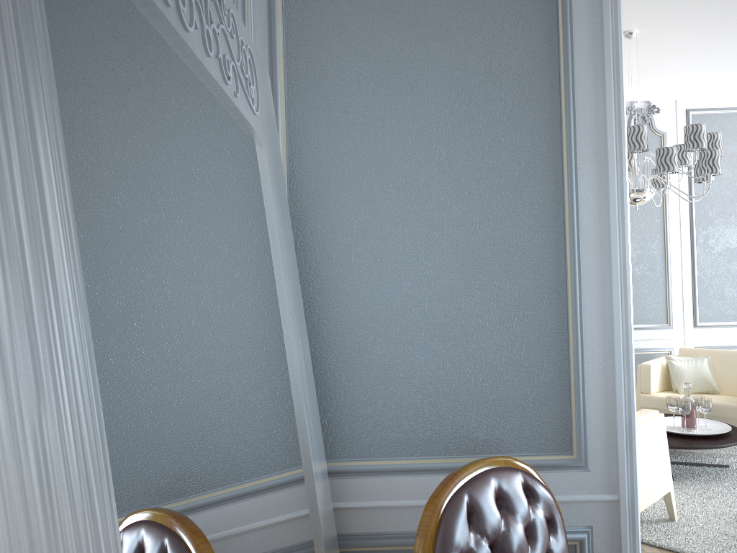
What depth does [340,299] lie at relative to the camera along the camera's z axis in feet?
5.63

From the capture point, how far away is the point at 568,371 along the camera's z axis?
1.72 m

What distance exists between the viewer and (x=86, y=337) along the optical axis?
16.0 inches

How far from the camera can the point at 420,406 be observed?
5.61 feet

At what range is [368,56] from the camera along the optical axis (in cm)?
172

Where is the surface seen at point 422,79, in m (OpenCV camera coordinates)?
(0.14, -0.50, 1.72)

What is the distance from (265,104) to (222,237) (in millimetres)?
690

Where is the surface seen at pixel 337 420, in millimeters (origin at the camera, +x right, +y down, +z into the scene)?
(-82, 415, 1712)

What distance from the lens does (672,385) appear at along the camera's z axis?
4.79 meters

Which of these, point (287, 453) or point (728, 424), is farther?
point (728, 424)

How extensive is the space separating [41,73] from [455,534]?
4.09 feet

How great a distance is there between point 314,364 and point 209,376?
1001mm

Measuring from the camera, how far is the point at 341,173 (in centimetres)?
172

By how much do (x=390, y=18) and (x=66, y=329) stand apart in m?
1.54

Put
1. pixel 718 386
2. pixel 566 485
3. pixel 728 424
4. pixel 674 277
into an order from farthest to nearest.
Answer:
pixel 674 277 → pixel 718 386 → pixel 728 424 → pixel 566 485

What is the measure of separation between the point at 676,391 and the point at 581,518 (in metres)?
3.52

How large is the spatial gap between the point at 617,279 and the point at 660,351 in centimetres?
410

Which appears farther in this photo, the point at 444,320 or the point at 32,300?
the point at 444,320

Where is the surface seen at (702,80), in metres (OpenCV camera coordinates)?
(2.67, -1.48, 5.10)

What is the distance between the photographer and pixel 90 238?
18.1 inches

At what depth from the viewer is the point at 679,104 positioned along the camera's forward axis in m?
5.38

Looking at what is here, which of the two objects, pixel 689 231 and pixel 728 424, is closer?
pixel 728 424

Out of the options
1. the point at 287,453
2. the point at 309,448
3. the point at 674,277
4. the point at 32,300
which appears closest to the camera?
the point at 32,300
